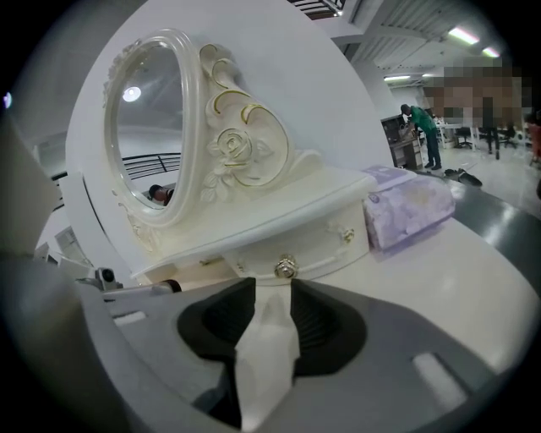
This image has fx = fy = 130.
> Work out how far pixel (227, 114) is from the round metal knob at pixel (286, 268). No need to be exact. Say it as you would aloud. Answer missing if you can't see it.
twenty-five centimetres
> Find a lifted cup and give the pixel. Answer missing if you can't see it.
missing
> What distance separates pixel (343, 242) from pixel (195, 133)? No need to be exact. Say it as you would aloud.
twenty-eight centimetres
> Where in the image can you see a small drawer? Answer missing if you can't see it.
(317, 248)
